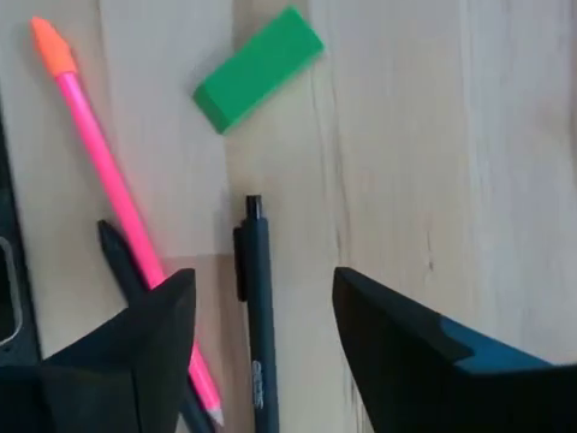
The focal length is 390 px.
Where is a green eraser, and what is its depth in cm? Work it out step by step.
Position in the image: (281, 48)
Opposite edges: (204, 114), (308, 26)
Span in pixels = √((308 - 204)² + (114 - 26)²) = 136 px
Physical span ≈ 4.8 cm
Depth = focal length · physical span / span in pixels = 390 · 4.8 / 136 = 13.8 cm
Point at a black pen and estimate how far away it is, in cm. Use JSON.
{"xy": [250, 235], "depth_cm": 14.7}
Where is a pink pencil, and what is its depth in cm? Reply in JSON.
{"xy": [52, 46], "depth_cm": 15.4}
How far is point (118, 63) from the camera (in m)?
0.155
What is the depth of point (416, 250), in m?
0.145
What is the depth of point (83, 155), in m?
0.162
